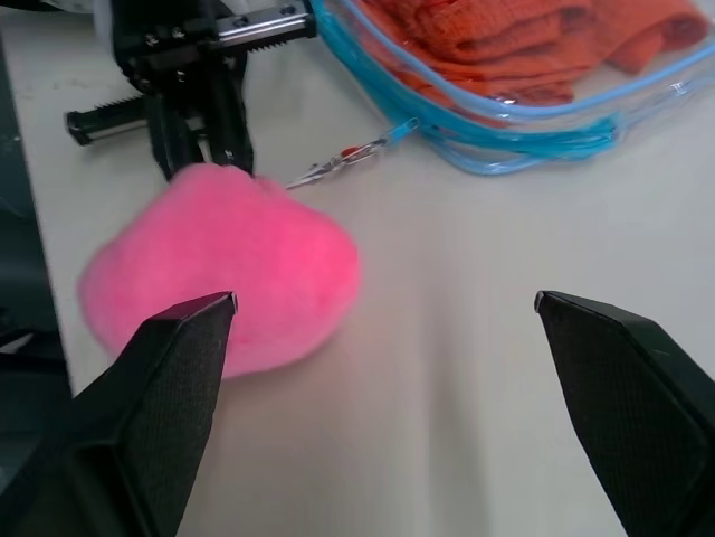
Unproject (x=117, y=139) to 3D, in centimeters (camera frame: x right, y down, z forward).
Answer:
(-11.9, -6.4, 22.1)

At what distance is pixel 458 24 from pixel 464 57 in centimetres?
1.7

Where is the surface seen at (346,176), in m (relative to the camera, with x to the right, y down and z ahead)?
(-0.003, -0.045, 0.220)

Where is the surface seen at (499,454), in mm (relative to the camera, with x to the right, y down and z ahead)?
(52, 67, 157)

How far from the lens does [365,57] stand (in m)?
0.219

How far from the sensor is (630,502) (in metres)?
0.069

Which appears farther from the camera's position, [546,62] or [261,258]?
[546,62]

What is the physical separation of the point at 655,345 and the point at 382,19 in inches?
8.60

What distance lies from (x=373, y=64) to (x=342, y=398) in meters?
0.157

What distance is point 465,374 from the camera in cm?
17.2

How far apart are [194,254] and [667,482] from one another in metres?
0.117

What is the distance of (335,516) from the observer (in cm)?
15.0

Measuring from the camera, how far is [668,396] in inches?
2.42

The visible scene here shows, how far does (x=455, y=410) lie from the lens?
16.6 cm

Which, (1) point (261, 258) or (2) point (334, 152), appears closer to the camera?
(1) point (261, 258)

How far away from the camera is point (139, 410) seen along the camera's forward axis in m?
0.058

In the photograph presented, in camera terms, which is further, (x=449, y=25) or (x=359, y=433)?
(x=449, y=25)

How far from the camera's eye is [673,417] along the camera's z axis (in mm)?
61

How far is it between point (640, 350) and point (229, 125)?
166 mm

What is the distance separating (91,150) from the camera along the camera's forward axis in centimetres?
22.0

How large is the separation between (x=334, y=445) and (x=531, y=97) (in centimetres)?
18.9
